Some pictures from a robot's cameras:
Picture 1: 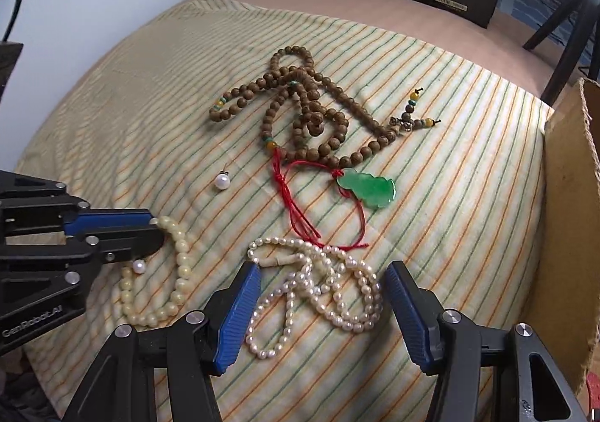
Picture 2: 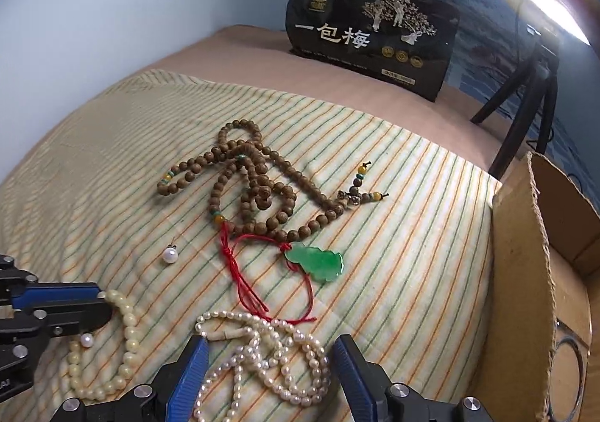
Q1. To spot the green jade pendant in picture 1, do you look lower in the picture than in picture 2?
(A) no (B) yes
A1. A

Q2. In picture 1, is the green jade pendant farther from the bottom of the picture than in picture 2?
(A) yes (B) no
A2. A

